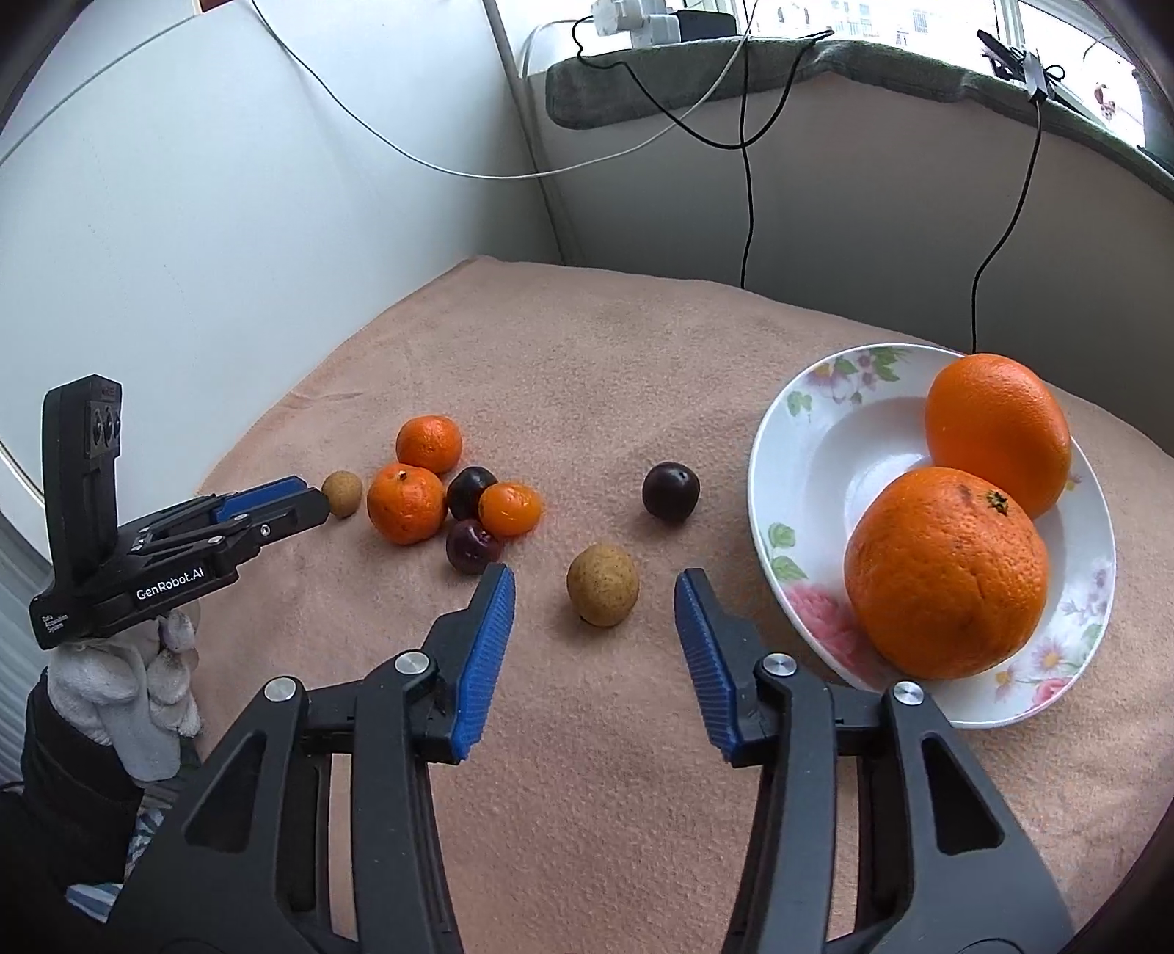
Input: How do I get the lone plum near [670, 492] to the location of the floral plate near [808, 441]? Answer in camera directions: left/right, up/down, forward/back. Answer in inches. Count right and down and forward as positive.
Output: [2.3, -0.8, -0.3]
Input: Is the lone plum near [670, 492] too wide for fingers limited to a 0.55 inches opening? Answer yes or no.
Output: Yes
